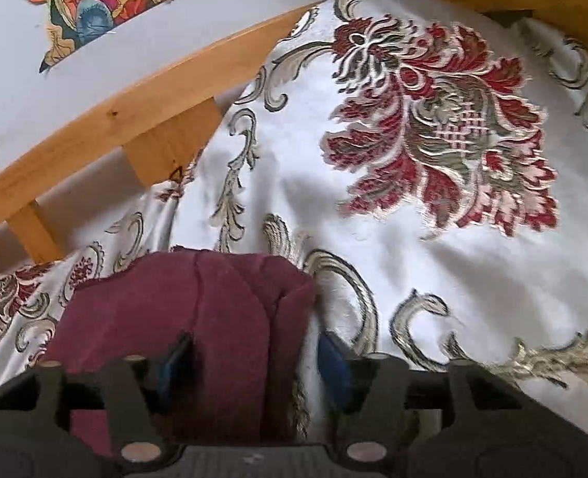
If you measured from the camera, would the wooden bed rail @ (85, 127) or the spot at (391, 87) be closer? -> The spot at (391, 87)
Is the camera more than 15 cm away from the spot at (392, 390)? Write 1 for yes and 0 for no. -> 0
